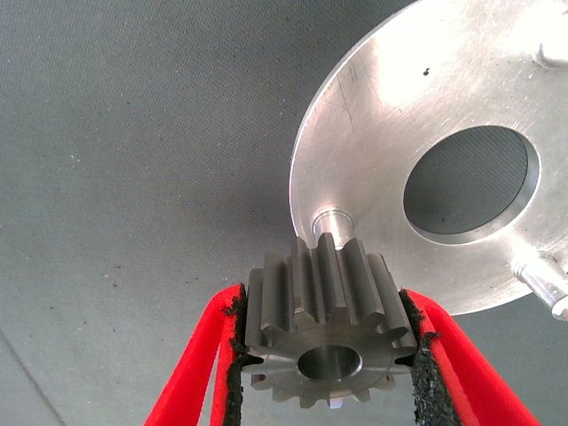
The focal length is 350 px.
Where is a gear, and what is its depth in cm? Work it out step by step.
Location: (330, 332)
Endpoints: (247, 316), (409, 325)
Span in the image = sqrt((409 - 247)^2 + (325 - 316)^2) = 162 px
Actual span: about 3.6 cm
Depth = focal length * actual span / span in the image = 350 * 3.6 / 162 = 7.8 cm
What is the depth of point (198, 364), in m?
0.069
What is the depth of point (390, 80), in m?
0.110
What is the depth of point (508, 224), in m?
0.140
